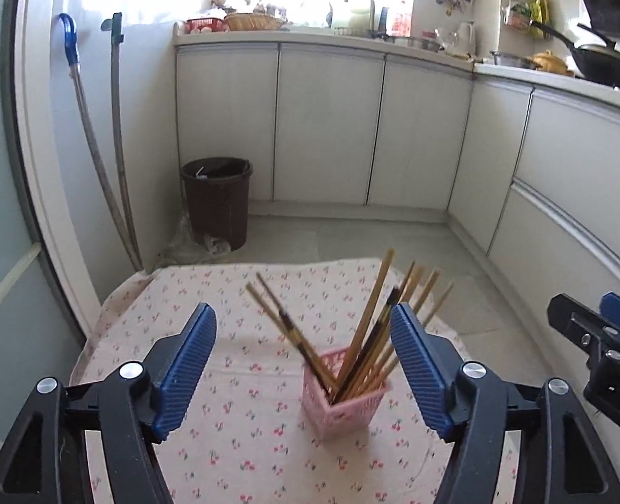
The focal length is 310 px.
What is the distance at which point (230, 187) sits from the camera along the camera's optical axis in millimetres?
958

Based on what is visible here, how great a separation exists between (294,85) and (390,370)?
41.05 inches

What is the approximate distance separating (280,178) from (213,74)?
1.640ft

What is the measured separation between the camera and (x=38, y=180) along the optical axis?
287 millimetres

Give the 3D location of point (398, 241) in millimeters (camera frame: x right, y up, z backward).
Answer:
(366, 42, -1267)

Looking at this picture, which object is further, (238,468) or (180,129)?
(180,129)

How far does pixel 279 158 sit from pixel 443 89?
731 mm

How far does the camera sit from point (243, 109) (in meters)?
1.068

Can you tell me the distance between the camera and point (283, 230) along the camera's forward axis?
1.271 meters

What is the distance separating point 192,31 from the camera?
0.935 metres

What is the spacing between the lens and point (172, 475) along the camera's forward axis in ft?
0.876

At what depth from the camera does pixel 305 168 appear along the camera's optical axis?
1220 mm

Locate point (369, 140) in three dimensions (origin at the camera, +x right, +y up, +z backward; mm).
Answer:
(237, 436, -1166)

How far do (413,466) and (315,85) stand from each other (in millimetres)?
1146

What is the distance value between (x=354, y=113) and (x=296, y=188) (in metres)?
0.387

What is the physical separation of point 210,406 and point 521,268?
95.2 cm

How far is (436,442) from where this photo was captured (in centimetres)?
32.8

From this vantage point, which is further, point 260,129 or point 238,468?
point 260,129

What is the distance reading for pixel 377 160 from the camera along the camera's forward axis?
1216 mm

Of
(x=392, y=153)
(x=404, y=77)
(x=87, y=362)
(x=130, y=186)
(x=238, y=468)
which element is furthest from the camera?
(x=392, y=153)

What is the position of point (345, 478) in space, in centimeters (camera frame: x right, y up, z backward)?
(4.2, -26.4, -29.3)

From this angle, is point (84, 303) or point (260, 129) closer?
point (84, 303)

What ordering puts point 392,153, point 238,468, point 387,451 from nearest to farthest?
1. point 238,468
2. point 387,451
3. point 392,153
